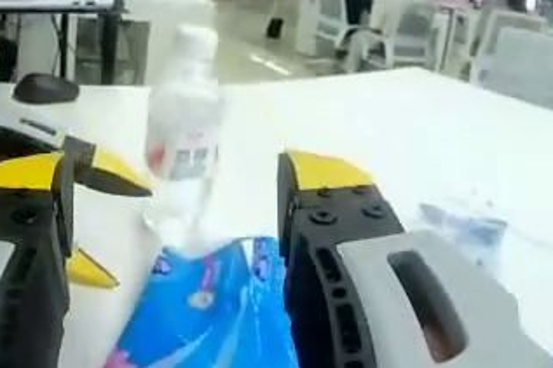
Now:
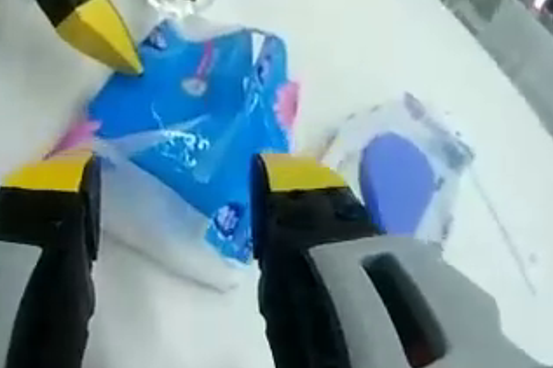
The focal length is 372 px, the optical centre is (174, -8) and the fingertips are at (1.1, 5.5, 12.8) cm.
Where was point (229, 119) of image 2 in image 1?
[233, 323]
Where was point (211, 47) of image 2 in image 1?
[212, 261]
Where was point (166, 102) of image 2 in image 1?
[180, 318]
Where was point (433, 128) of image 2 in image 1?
[456, 223]
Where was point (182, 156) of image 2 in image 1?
[205, 363]
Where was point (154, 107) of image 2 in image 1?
[175, 327]
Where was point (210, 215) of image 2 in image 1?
out of view
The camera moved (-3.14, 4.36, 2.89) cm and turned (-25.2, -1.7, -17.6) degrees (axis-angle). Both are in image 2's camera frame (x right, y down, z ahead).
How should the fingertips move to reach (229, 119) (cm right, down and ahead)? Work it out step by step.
In image 1: (233, 323)
Lens distortion: too large to triangulate
Depth: about 16.5 cm
Right of the camera: about 2.6 cm
Down from the camera: about 6.0 cm
Offset = (right, down, depth) - fingertips = (2.6, 6.0, 16.5) - (1.1, 5.5, 12.8) = (1.5, 0.5, 3.7) cm
Between the fingers? no
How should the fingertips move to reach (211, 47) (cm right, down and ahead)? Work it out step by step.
In image 1: (212, 261)
Lens distortion: too large to triangulate
Depth: about 21.7 cm
Right of the camera = (x - centre x) * depth / focal length = (211 - 174) * 21.7 / 372 = 2.2 cm
Down from the camera = (y - centre y) * depth / focal length = (47 - (-8)) * 21.7 / 372 = 3.2 cm
Offset = (right, down, depth) - fingertips = (2.2, 3.2, 21.7) - (1.1, 5.5, 12.8) = (1.1, -2.3, 8.9) cm
Between the fingers? no
